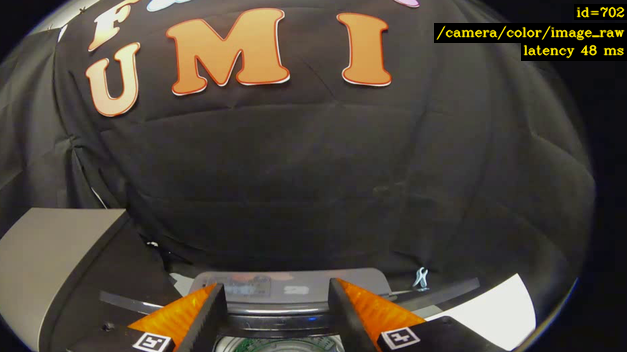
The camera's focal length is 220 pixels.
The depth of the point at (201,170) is 756 mm.
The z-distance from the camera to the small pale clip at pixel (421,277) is 1056 mm.
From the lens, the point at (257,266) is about 1046 mm away.
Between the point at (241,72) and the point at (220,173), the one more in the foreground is the point at (241,72).
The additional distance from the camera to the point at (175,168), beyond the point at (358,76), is 120 mm.
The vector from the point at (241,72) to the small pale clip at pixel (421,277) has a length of 1426 mm.
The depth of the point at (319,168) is 776 mm.
